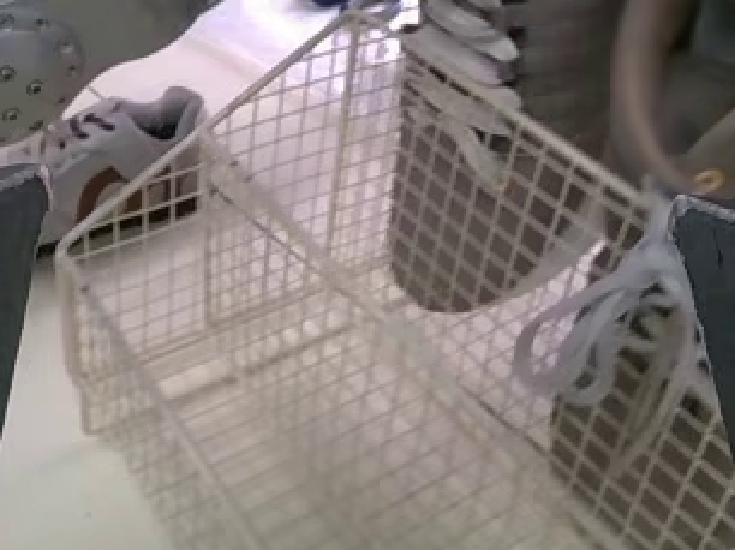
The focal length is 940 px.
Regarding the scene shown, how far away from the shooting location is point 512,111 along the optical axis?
0.286m

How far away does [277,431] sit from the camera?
420 millimetres

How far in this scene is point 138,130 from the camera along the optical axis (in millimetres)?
485

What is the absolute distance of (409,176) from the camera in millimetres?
363

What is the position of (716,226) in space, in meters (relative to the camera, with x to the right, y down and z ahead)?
(0.035, -0.005, 0.097)

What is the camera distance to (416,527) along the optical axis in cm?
38.7

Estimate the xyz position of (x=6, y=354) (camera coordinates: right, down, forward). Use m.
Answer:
(-0.035, 0.007, 0.089)

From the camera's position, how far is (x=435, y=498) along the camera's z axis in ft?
1.301

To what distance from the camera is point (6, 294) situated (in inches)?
3.45

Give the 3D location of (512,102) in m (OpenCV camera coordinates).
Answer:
(0.045, -0.054, 0.292)

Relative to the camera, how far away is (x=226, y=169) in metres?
0.375

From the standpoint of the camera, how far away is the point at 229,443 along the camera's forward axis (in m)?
0.413
